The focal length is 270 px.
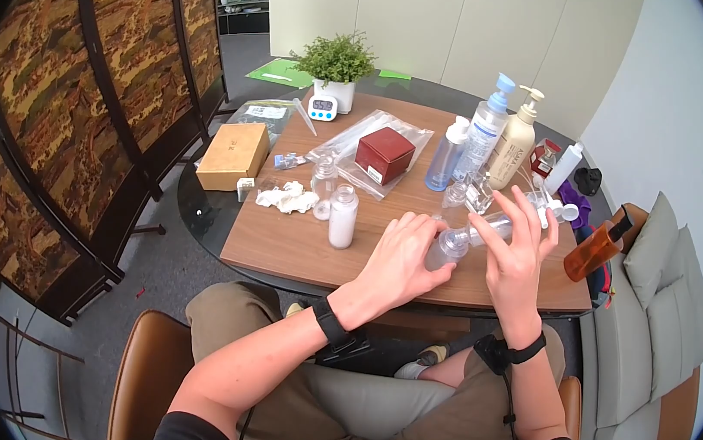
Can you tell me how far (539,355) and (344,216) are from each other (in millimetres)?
354

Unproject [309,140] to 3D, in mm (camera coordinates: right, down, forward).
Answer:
(-95, -179, 573)

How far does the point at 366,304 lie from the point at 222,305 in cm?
21.6

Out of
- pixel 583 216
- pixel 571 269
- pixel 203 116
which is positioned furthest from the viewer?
pixel 203 116

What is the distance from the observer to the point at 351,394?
0.511 m

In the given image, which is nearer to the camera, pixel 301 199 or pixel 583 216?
pixel 301 199

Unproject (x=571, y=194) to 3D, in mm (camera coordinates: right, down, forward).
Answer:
(635, -72, 566)

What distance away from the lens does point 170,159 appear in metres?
1.297

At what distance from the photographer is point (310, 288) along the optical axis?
0.400 m

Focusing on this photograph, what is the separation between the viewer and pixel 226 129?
52.2 cm

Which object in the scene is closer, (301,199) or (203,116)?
(301,199)

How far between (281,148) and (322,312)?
38.6 centimetres

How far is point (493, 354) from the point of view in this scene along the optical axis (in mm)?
308

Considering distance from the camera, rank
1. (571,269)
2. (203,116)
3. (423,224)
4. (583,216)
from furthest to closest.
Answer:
(203,116), (583,216), (571,269), (423,224)

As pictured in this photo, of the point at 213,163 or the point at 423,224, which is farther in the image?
the point at 213,163

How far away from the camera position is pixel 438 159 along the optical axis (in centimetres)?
47.3

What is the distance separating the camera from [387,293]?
1.023 ft

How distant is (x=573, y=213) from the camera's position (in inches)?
19.01

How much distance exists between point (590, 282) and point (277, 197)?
0.733m

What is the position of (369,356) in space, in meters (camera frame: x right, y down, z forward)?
(0.064, 0.498, 0.878)

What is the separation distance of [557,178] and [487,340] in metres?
0.493

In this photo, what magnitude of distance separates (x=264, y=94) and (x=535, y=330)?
2229 mm

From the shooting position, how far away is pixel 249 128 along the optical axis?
52.2 centimetres
